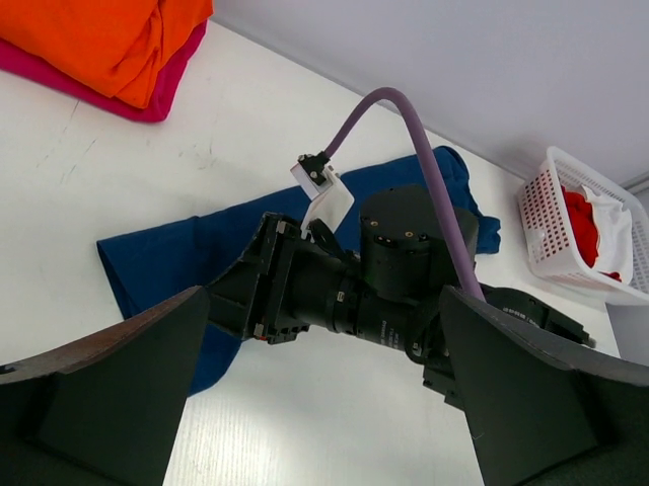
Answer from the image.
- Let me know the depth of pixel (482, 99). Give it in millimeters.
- 694 mm
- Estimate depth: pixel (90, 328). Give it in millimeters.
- 359 mm
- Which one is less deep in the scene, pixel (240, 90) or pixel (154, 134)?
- pixel (154, 134)
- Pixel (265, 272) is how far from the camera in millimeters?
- 299 mm
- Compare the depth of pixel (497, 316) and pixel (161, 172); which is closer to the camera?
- pixel (497, 316)
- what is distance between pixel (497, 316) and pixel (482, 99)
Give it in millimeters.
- 706 mm
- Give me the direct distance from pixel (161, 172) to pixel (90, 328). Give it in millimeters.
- 184 mm
